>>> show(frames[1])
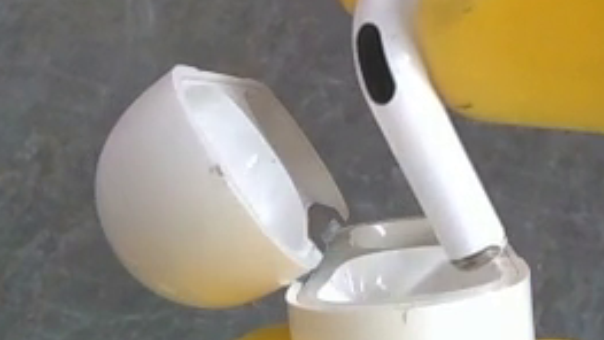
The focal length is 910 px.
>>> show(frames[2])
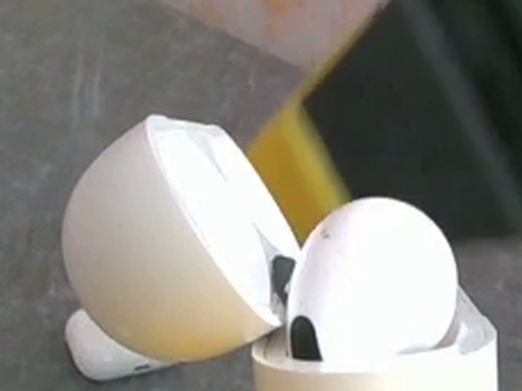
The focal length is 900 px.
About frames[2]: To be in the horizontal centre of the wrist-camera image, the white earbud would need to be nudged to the left.
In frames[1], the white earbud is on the right.
